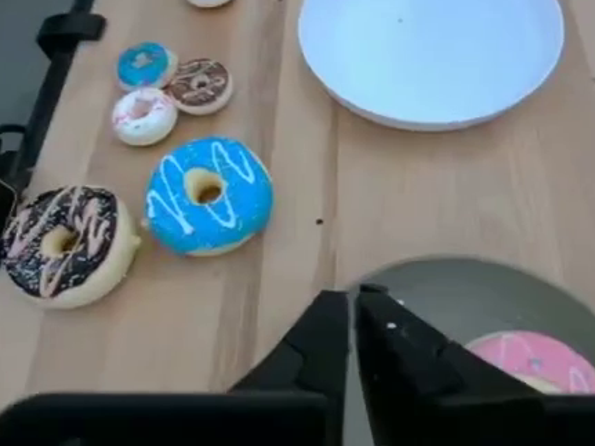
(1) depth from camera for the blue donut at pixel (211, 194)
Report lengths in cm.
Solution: 30.1 cm.
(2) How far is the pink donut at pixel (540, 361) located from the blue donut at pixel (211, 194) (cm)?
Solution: 21.3 cm.
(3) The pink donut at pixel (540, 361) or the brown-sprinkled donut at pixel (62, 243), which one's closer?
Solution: The pink donut.
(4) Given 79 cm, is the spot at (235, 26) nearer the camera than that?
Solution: Yes.
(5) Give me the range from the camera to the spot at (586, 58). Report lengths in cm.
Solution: 32.6 cm.
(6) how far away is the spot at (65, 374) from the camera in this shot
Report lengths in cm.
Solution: 26.7 cm.
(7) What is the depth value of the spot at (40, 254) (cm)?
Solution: 27.3 cm.
